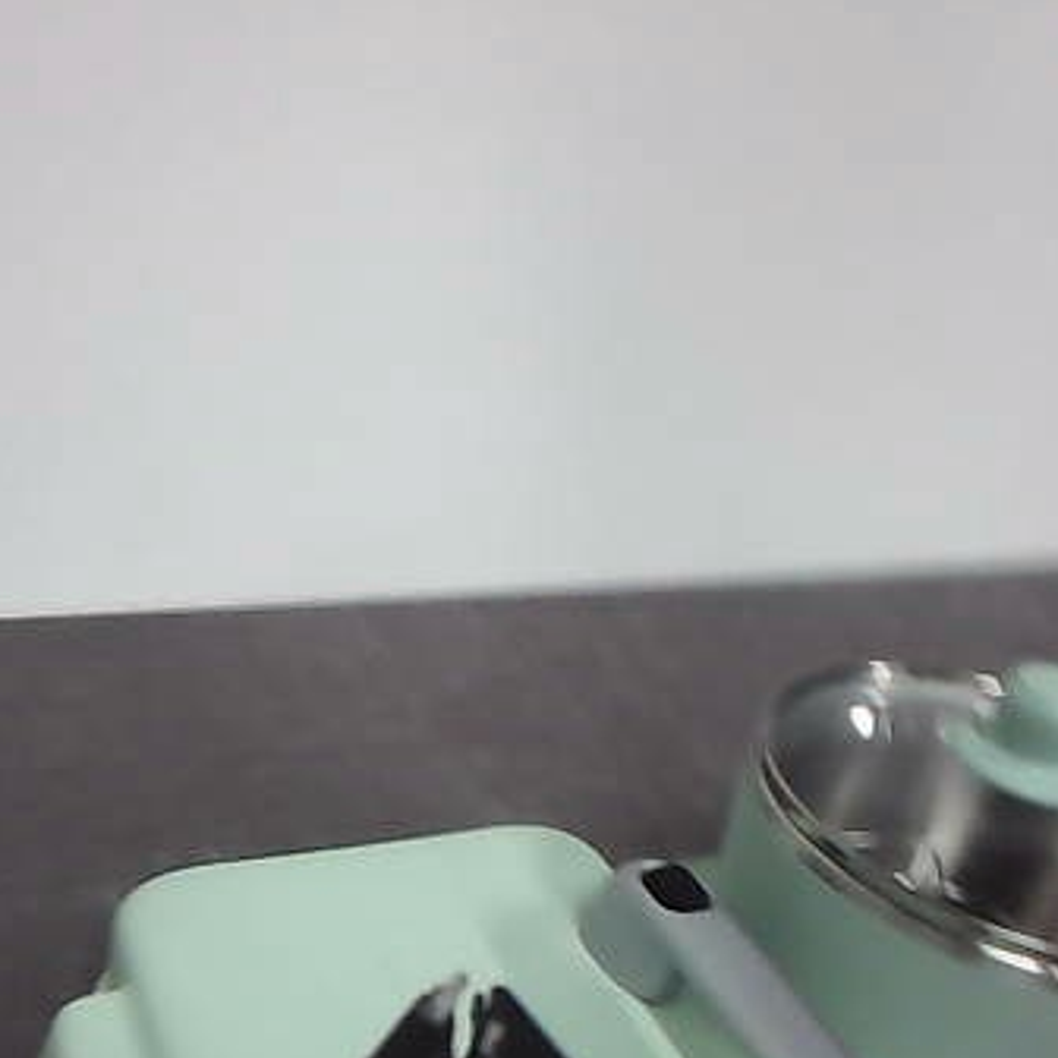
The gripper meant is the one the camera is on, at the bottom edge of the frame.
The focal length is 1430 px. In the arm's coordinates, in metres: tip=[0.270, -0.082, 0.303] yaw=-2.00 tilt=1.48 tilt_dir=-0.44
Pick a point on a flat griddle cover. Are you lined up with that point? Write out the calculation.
Flat griddle cover: pixel (347, 1009)
Where the gripper would land, going straight down: below the picture
Gap right in the picture ≈ -0.010 m
Gap up in the picture ≈ 0.224 m
Picture right, in the arm's axes = (cos(yaw), sin(yaw)) = (cos(-2.00), sin(-2.00)) = (-0.416, -0.909)
Picture up, in the arm's axes = (-sin(yaw), cos(yaw)) = (0.909, -0.416)
Move = gap right × picture right + gap up × picture up = -0.010 × (-0.416, -0.909) + 0.224 × (0.909, -0.416) = (0.208, -0.084) m
Target = tip + move = (0.270, -0.082) + (0.208, -0.084) = (0.478, -0.166) m
Distance to move = √(0.208² + (-0.084)²) = 0.224 m
Lined up (within 0.02 m)? 0.224 ≥ 0.02, so no
